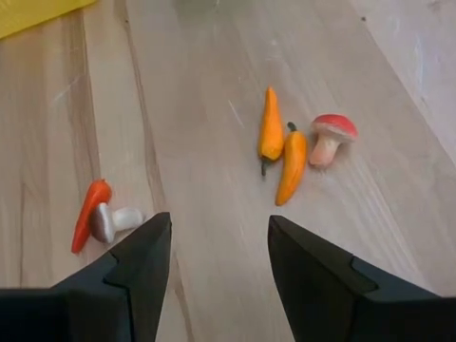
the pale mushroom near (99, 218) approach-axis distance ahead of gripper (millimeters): 98
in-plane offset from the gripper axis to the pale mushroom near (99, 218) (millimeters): left 78, down 52
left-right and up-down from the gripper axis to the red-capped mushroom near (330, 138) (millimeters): right 77, up 7
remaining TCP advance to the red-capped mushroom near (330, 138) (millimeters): 98
